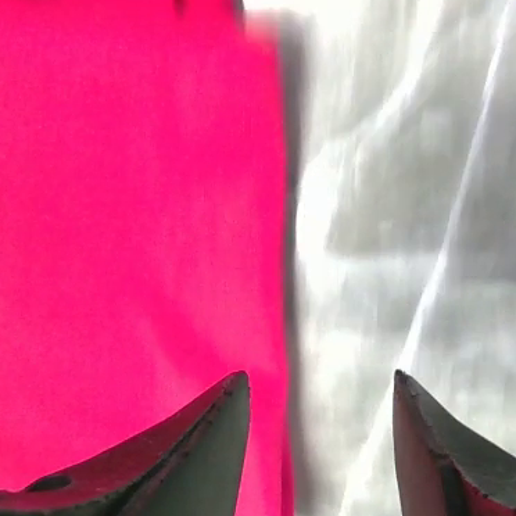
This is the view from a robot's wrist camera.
Depth-wise, along the approach, the pink cloth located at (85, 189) lies in front of the fingers by 7 cm.
The arm's lateral step to align the jaws with the pink cloth is 8 cm left.
